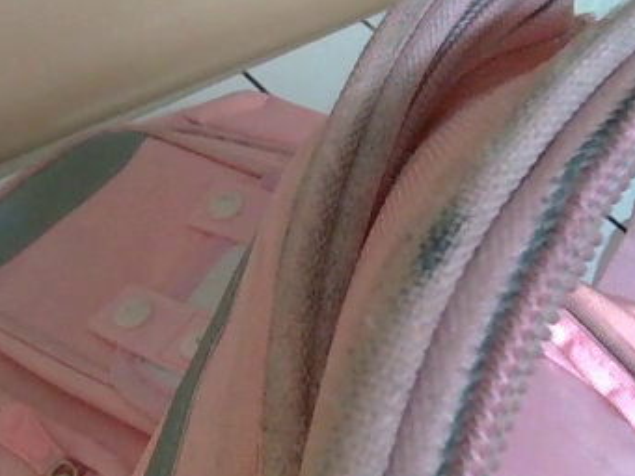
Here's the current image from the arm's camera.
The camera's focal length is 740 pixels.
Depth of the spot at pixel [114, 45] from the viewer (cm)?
42.2

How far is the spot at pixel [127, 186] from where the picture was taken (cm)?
37.7

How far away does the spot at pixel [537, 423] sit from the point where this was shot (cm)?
25.7

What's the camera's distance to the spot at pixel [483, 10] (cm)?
9.0

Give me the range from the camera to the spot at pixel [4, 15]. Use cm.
36.9

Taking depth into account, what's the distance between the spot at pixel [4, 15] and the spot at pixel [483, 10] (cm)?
34.2

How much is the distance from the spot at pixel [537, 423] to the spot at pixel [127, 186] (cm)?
23.0

